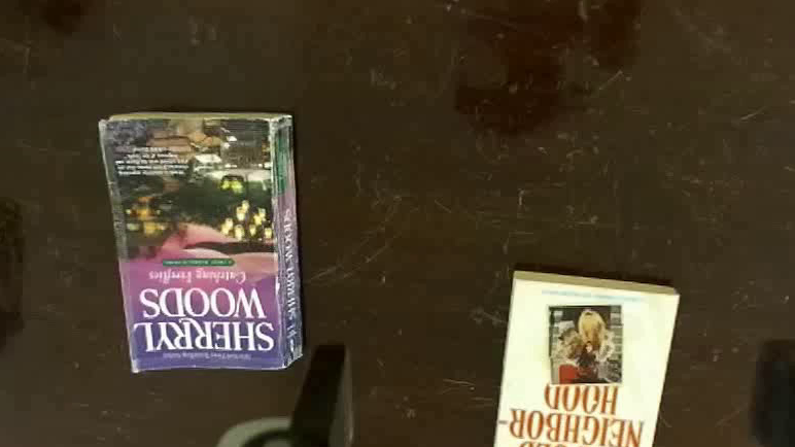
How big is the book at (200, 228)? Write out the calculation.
Actual size ≈ 17.2 cm
Edges: (195, 113), (207, 366)
Size in pixels = sqrt((207 - 195)^2 + (366 - 113)^2) = 253 px
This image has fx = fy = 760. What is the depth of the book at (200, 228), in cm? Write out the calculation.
Distance from the camera = focal length * actual size / size in pixels = 760 * 17.2 / 253 = 51.7 cm
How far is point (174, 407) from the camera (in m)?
0.578
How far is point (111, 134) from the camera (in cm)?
46.6
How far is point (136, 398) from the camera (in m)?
0.580
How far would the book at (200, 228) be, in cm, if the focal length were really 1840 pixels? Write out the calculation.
Distance from the camera = focal length * actual size / size in pixels = 1840 * 17.2 / 253 = 125.1 cm
